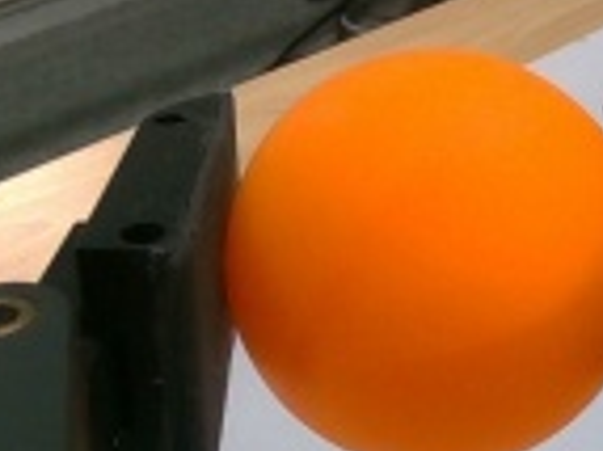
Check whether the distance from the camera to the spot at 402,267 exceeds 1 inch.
yes
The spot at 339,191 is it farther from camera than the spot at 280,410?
no
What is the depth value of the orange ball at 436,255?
3.3 inches
